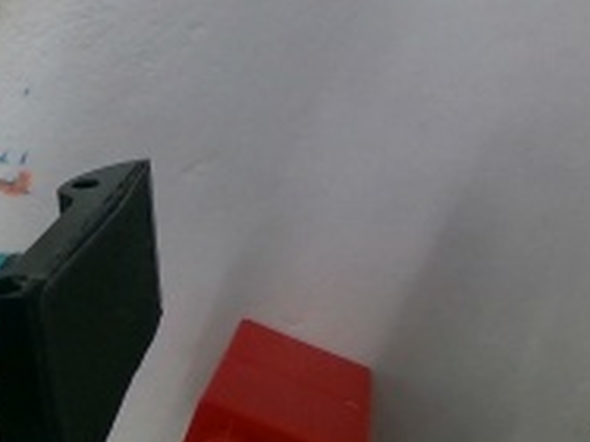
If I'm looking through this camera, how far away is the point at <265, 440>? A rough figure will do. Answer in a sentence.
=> The depth of the point at <265, 440> is 11 cm.
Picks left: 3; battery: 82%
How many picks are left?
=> There are 3 picks left.
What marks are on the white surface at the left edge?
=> There are small orange and blue marks on it.
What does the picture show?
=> A black gripper finger is at the left and a red block is at the bottom, over a white surface with a few coloured marks.
